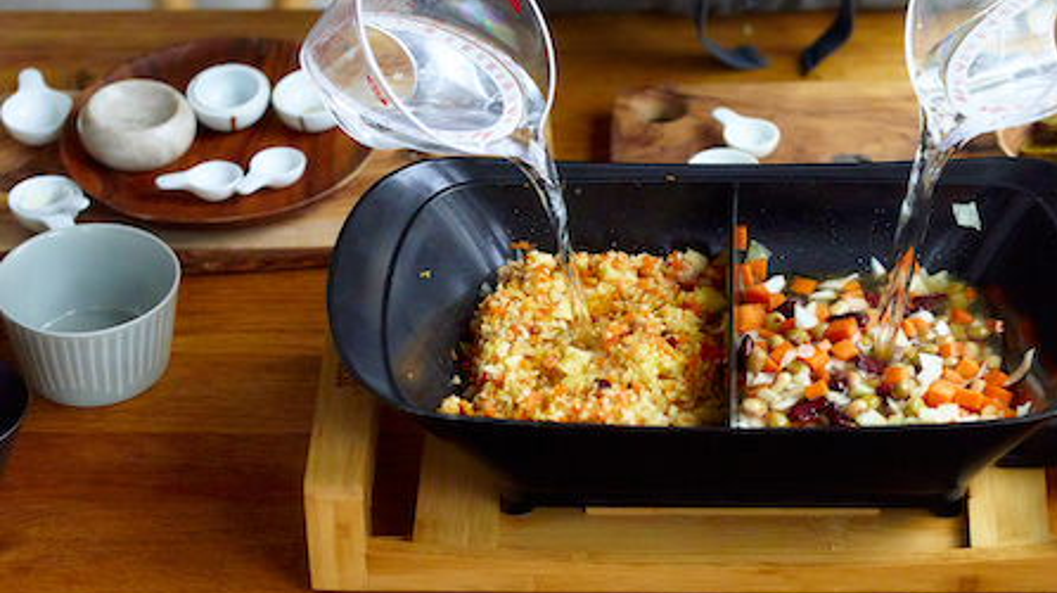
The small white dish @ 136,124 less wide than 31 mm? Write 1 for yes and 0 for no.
0
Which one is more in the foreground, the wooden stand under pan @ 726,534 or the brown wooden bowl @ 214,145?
The wooden stand under pan
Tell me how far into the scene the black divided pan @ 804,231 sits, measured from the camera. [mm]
1118 mm
